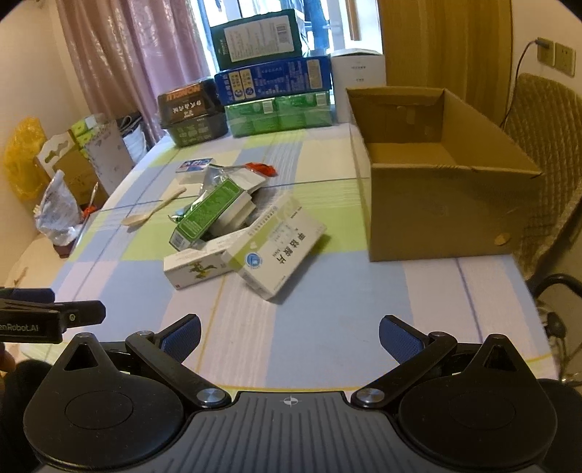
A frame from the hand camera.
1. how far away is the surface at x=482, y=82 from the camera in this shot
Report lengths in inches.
From where the picture was taken, the surface at x=482, y=82 is about 23.8 inches away.
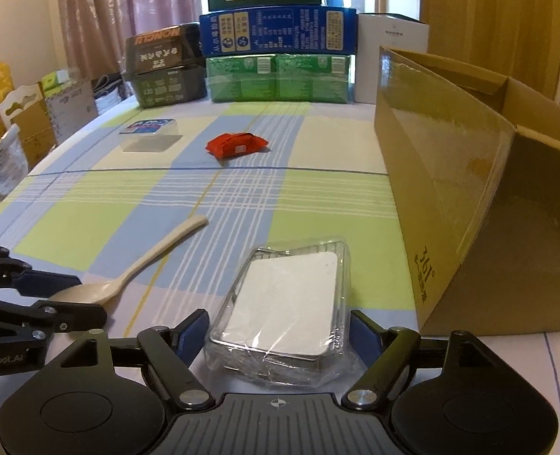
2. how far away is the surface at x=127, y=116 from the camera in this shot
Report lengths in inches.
From where the picture was taken, the surface at x=127, y=116 is about 20.1 inches away.
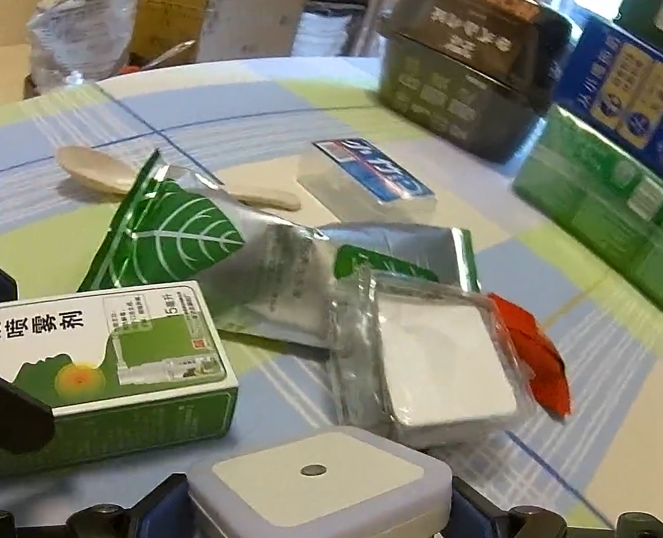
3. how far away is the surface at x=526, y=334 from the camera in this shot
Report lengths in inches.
From where the picture was taken, the surface at x=526, y=334 is about 9.0 inches away.
